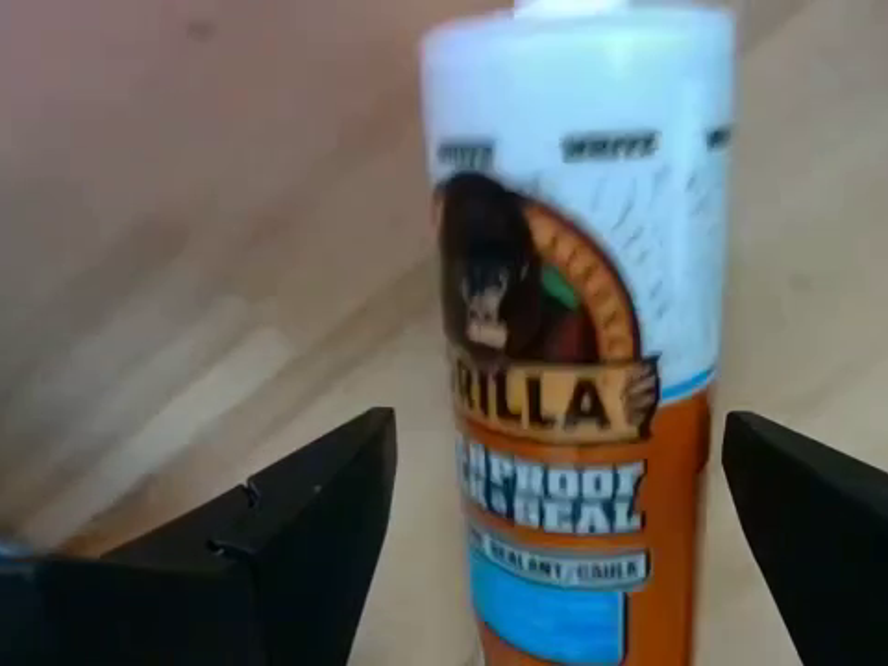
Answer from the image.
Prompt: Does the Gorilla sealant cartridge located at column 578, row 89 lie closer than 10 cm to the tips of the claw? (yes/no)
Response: Yes.

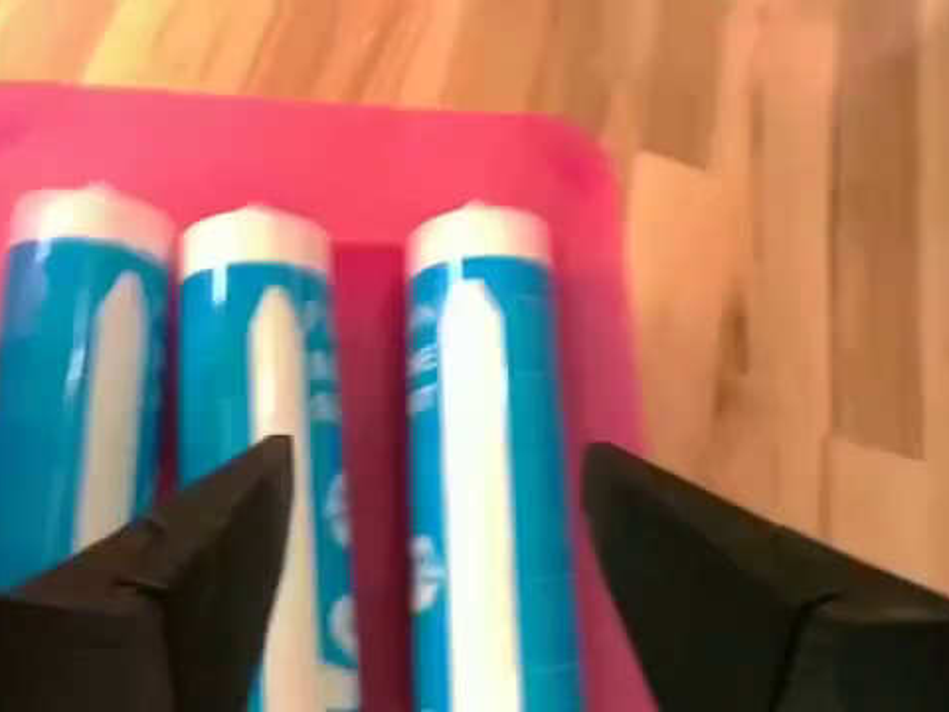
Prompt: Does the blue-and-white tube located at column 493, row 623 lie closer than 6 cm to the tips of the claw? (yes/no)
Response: No.

